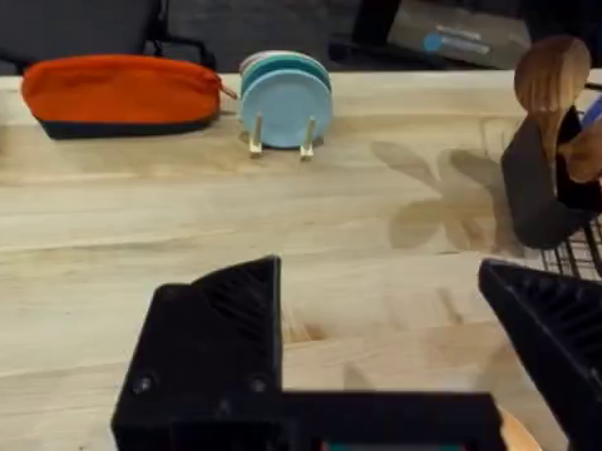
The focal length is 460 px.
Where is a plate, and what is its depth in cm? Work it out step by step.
Position in the image: (287, 94)
Endpoints: (242, 108), (331, 108)
Size in pixels = 331 - 242 = 89 px
Physical size ~ 11.0 cm
Depth = focal length * physical size / size in pixels = 460 * 11.0 / 89 = 56.9 cm
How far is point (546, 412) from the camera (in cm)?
49.4
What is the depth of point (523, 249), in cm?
58.8
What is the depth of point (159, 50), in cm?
171.2
